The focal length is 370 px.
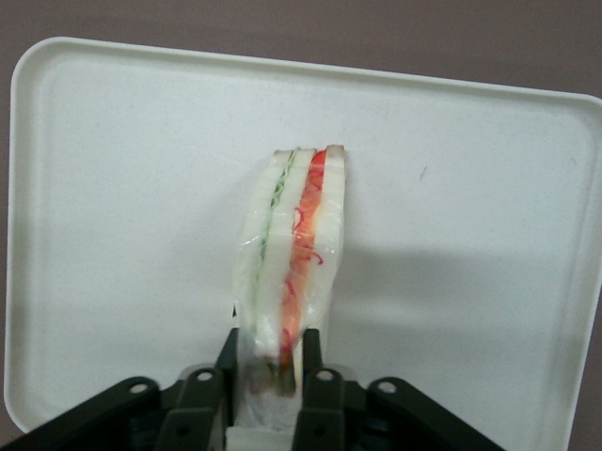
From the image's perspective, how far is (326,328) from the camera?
24.0cm

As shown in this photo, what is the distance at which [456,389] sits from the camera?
0.245 m

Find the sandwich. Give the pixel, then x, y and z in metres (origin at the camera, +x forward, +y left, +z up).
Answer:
(290,264), at (0.151, 0.006, -0.014)

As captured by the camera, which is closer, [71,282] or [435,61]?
[435,61]

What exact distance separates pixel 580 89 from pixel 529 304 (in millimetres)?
138

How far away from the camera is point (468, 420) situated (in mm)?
247

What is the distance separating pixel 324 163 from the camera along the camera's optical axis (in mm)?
200

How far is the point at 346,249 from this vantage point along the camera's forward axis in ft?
0.776

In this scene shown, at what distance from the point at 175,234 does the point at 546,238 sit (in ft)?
0.789

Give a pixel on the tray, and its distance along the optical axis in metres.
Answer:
[114, 188], 0.237 metres

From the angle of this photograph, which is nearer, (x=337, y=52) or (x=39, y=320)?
(x=337, y=52)

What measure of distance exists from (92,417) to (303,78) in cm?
20.2

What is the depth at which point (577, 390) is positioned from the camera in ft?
0.788

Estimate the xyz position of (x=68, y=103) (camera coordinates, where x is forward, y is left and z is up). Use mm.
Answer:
(232, 151, 81)

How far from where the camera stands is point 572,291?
23.5 cm

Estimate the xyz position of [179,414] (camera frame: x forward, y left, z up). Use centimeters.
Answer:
(9.2, 3.2, -4.7)

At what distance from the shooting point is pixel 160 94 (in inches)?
9.04

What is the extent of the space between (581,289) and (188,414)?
0.253 meters

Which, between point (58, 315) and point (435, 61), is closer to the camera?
point (435, 61)
